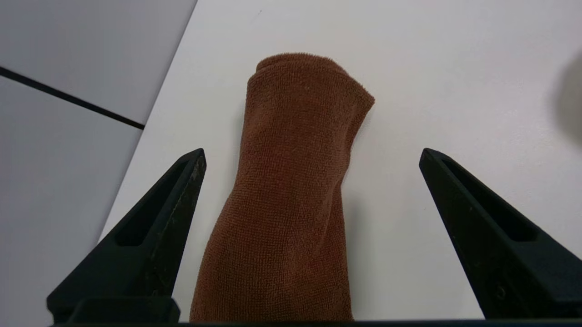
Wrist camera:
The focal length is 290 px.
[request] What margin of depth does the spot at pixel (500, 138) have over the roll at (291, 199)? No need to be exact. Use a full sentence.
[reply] The range offset of the spot at pixel (500, 138) beyond the roll at (291, 199) is 4 cm.
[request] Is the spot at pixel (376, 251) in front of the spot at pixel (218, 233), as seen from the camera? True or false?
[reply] false
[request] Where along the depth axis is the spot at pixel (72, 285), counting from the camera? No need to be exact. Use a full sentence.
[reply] The spot at pixel (72, 285) is at a depth of 6 cm.
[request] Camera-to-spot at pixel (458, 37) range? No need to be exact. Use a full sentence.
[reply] The camera's distance to the spot at pixel (458, 37) comes out to 19 cm.
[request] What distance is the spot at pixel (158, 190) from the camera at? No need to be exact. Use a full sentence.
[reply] Along the camera's viewing axis, the spot at pixel (158, 190) is 10 cm out.
